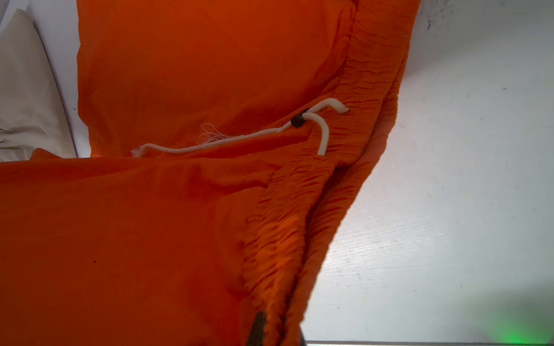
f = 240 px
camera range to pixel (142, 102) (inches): 14.1
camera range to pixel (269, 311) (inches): 3.2
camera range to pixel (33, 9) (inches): 18.7
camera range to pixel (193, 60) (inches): 12.1
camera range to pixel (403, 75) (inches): 8.6
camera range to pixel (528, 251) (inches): 7.7
